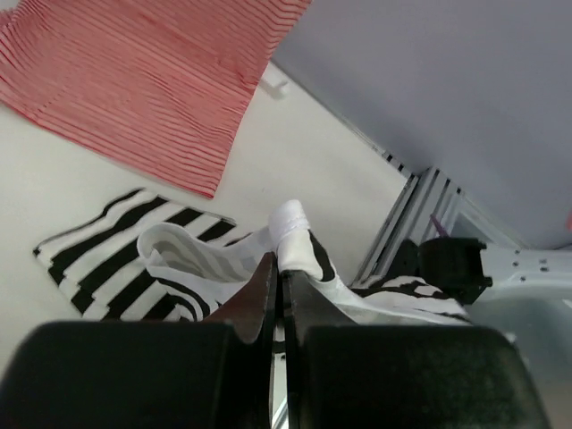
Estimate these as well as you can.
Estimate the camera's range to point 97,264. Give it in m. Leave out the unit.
0.382
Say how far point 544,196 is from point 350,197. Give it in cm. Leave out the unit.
37.8
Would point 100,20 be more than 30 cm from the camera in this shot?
yes
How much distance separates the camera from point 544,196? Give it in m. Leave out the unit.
0.646
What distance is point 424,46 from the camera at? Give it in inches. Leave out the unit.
22.7
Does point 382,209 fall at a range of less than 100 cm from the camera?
yes
